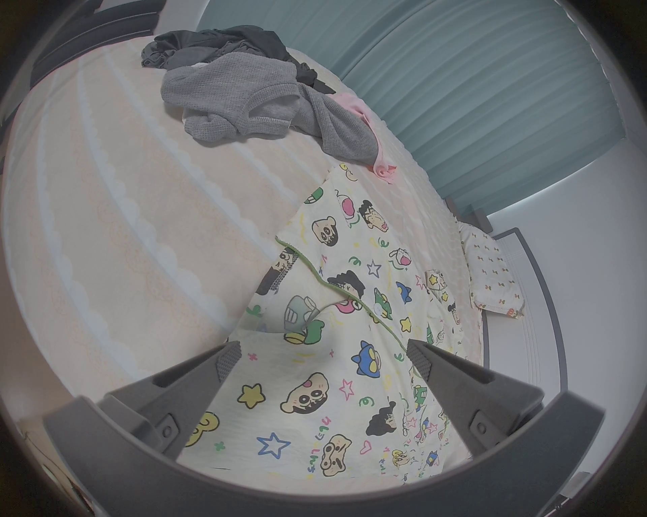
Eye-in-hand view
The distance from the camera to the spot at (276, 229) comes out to nineteen centimetres.
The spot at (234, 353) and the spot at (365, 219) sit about twenty-six centimetres from each other.
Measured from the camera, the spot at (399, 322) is twenty-four centimetres away.
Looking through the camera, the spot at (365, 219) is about twenty-eight centimetres away.
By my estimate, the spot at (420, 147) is one hundred ten centimetres from the camera.
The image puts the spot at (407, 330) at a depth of twenty-four centimetres.
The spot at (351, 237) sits twenty-four centimetres from the camera.
